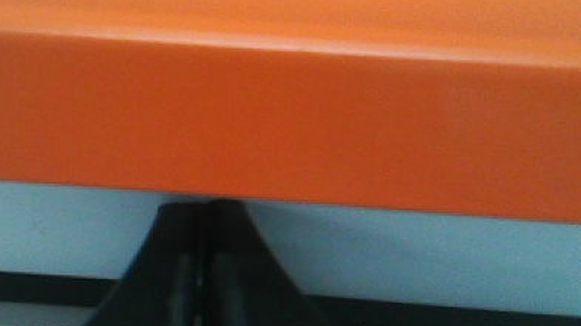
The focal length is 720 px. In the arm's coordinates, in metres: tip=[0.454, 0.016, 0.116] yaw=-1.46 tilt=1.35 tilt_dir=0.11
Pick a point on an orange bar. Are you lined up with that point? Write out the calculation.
Orange bar: pixel (484, 97)
Where the gripper would land, going straight down: (206, 257)
Offset right in the image ~ 0.030 m
Offset up in the image ~ -0.016 m, ignoring height (the point only appears above the landing spot because of the viewpoint)
Image right, in the arm's axes = (cos(yaw), sin(yaw)) = (cos(-1.46), sin(-1.46)) = (0.111, -0.994)
Image up, in the arm's axes = (-sin(yaw), cos(yaw)) = (0.994, 0.111)
Move = offset right * image right + offset up * image up = 0.030 * (0.111, -0.994) + (-0.016) * (0.994, 0.111) = (-0.013, -0.032) m
New position = tip + move = (0.454, 0.016) + (-0.013, -0.032) = (0.441, -0.016) m
Length of the move = sqrt((-0.013)**2 + (-0.032)**2) = 0.035 m
Lined up (within 0.02 m)? 0.035 >= 0.02, so no
